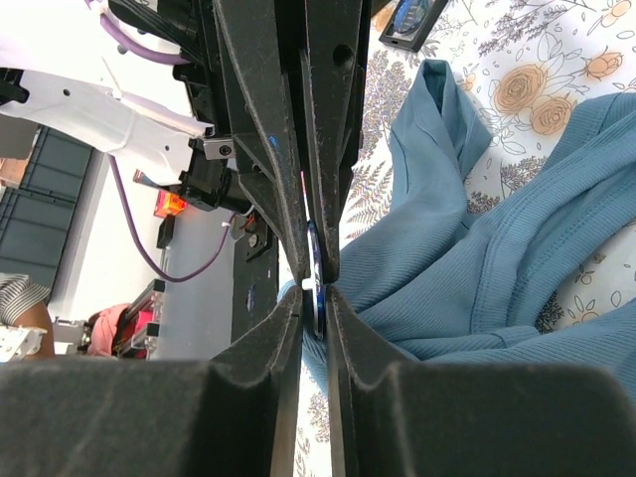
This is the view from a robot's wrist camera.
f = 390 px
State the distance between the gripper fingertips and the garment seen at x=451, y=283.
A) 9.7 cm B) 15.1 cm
A
